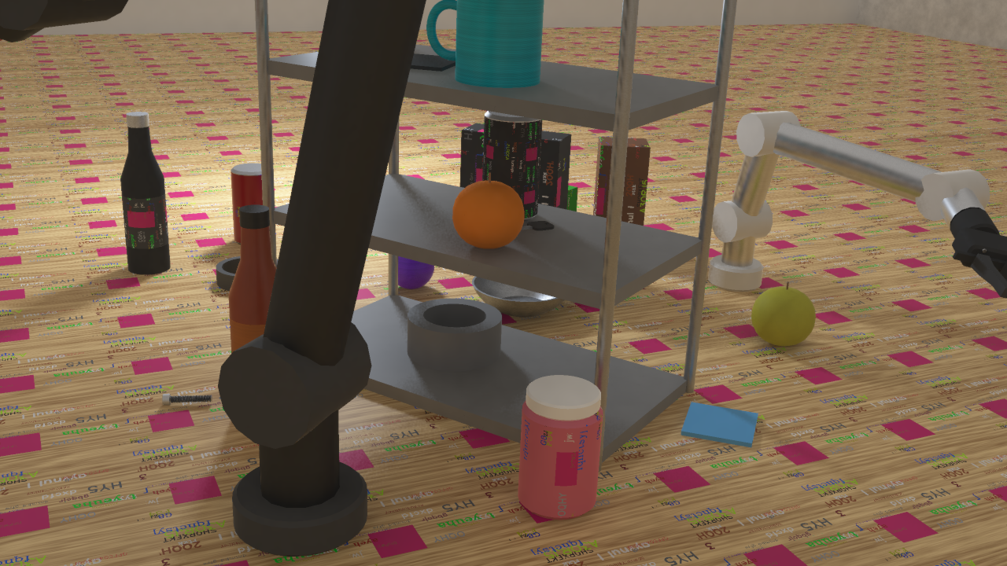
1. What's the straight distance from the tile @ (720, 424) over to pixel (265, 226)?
Approx. 53.2 cm
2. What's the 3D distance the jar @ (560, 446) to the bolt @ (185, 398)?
Approx. 45.7 cm
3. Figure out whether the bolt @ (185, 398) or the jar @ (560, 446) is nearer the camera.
The jar
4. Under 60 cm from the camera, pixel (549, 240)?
No
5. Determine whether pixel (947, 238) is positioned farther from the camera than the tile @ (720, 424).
Yes
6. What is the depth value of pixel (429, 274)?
Approx. 152.6 cm
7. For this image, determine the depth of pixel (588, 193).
Approx. 208.2 cm
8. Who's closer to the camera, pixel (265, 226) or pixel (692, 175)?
Pixel (265, 226)
